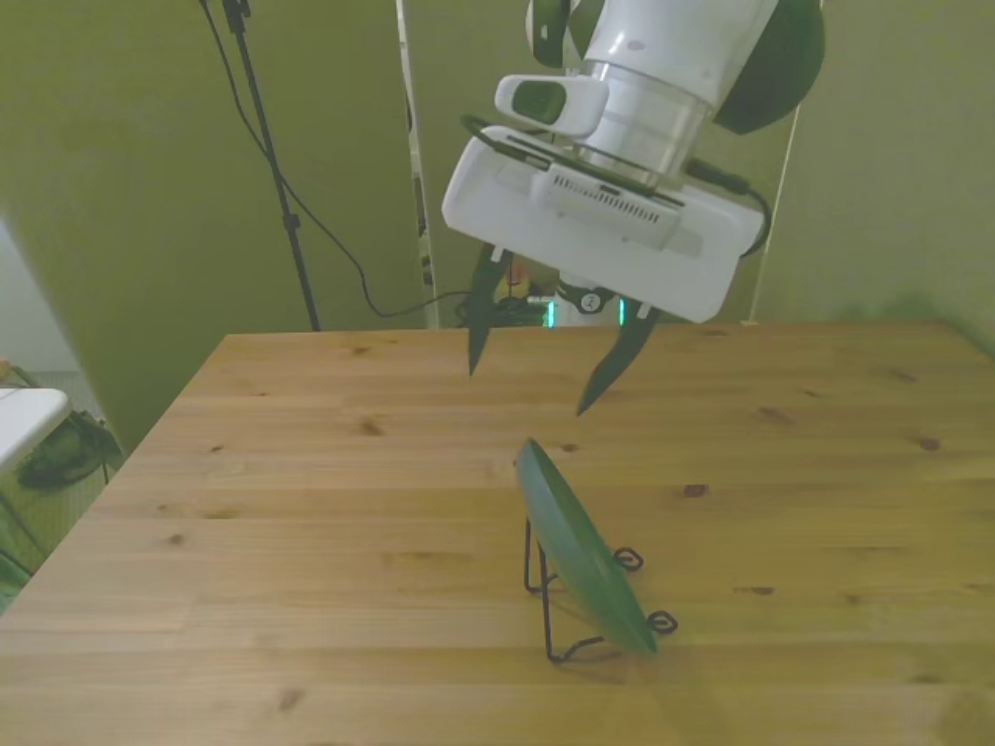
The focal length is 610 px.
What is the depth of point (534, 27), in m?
0.757
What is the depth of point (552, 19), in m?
0.736
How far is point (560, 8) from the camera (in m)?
0.720
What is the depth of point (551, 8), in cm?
73.0
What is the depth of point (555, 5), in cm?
72.5
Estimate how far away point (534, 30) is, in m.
0.760
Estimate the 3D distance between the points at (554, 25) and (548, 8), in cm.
2.0
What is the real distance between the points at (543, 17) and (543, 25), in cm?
1.1
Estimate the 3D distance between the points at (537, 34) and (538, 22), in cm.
1.4
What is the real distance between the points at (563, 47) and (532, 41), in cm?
4.3
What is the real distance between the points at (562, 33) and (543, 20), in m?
0.027
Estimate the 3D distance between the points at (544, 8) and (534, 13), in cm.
2.0
